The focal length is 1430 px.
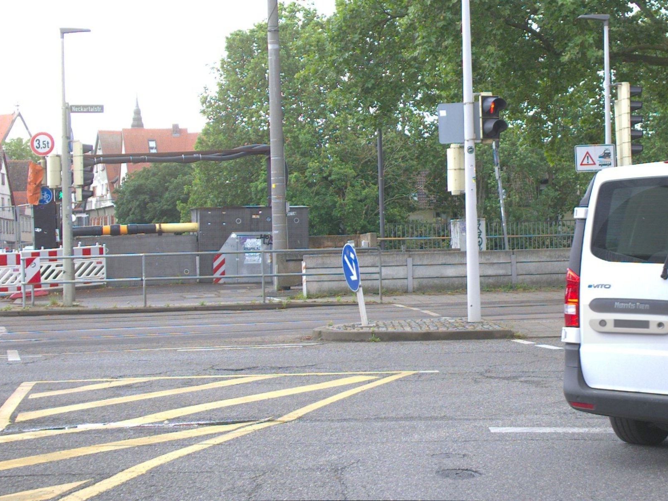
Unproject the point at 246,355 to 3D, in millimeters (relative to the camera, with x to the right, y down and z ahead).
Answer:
(-987, 1167, 16070)

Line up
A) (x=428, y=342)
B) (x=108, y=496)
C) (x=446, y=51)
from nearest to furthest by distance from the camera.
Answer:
(x=108, y=496), (x=428, y=342), (x=446, y=51)

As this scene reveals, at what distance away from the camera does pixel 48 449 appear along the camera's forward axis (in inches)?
377

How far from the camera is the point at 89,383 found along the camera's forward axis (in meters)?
13.5

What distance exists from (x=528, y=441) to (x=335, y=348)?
6.78 metres

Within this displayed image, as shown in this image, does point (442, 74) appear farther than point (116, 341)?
Yes

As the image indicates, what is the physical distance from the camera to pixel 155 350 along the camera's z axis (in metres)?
17.0

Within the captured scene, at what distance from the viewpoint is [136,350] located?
17048mm

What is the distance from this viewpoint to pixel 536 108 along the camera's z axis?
42210mm

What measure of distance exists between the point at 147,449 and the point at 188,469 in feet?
2.81

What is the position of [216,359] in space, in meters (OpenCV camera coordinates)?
(-1.29, 1.19, 15.66)

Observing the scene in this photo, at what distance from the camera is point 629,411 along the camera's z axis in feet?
26.9

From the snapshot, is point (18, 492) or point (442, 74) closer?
point (18, 492)

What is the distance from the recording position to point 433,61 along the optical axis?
34.1 metres

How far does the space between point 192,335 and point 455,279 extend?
10.4 meters

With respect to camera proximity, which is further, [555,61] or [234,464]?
[555,61]

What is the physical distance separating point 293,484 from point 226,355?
7.77 metres

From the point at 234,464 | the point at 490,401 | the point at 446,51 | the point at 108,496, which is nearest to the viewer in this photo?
the point at 108,496

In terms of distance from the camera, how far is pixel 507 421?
35.8 ft

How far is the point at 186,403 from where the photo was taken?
39.1ft

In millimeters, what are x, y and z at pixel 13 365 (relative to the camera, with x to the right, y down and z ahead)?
(-3515, 1249, 15757)

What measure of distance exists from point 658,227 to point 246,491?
130 inches

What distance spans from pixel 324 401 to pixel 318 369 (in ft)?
7.95
